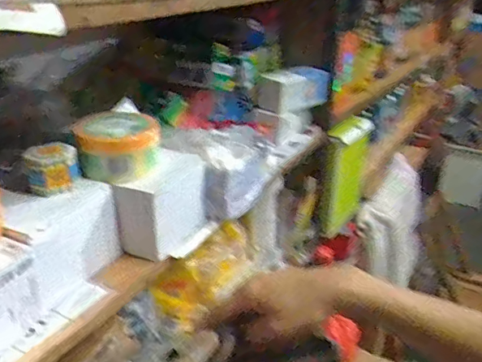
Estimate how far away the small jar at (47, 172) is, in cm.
48.8
